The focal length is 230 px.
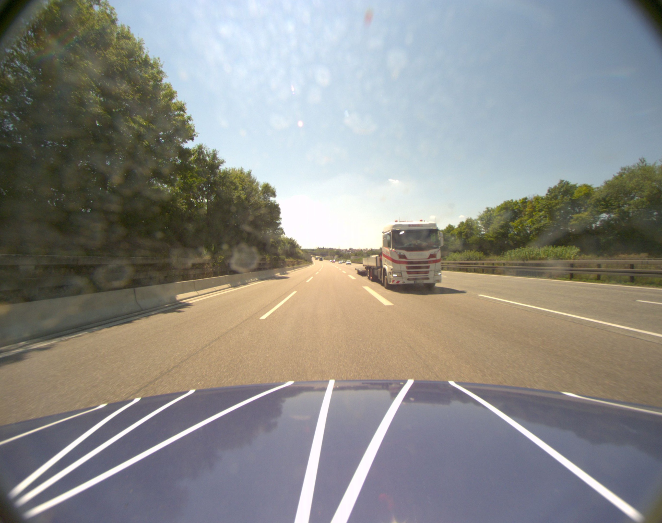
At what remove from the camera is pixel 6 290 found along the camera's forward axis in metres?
5.75

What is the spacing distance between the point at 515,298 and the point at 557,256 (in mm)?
11156

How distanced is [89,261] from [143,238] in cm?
493

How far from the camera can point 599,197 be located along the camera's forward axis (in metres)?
32.2

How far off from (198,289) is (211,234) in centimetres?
805

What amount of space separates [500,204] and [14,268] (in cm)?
6685

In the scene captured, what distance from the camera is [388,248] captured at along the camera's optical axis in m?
14.6

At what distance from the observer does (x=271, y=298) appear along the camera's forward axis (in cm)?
1110

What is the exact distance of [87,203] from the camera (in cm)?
950

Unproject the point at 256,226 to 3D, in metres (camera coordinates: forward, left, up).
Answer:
(27.76, 9.05, 4.51)

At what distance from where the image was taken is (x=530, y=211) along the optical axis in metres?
45.4

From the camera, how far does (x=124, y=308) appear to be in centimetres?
767

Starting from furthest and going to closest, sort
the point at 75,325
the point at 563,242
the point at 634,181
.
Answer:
the point at 563,242
the point at 634,181
the point at 75,325

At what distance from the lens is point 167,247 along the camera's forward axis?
45.7 ft

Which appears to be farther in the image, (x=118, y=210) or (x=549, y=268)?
(x=549, y=268)

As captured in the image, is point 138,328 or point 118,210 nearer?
point 138,328

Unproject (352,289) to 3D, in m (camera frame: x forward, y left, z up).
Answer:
(13.71, -1.16, -1.47)

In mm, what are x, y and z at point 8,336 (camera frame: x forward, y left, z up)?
(4921, 6866, -1530)

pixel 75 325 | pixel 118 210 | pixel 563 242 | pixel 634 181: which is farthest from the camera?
pixel 563 242

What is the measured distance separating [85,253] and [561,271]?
917 inches

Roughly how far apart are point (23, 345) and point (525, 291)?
53.6 ft

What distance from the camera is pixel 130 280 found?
928 centimetres

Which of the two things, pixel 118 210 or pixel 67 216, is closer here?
pixel 67 216
